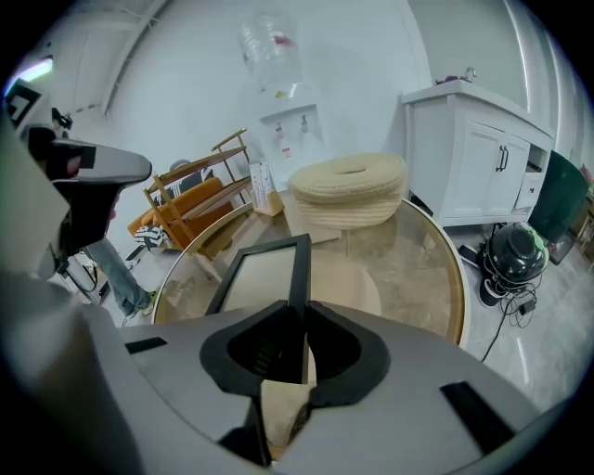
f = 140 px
Which of the surface at [329, 184] and the surface at [267, 146] is the camera farther from?
A. the surface at [329, 184]
B. the surface at [267, 146]
-> B
Along the viewing direction, how far away is the surface at [383, 207]?
A. 21.9 centimeters
B. 46.7 centimeters
C. 99.6 centimeters
D. 212.1 centimeters
-> A
How far is the surface at [418, 214] to the surface at [383, 207]?
A. 9.4 centimeters
B. 6.1 centimeters
-> A
What's the depth of the surface at [418, 214] in this frame?
A. 40.5 centimeters
B. 23.1 centimeters
-> B
From the camera, how far is the surface at [359, 137]?
A. 40.5 centimeters
B. 75.5 centimeters
-> B
Camera distance of the surface at [177, 268]?
A. 29.4 centimeters
B. 19.8 centimeters
C. 43.6 centimeters
-> A
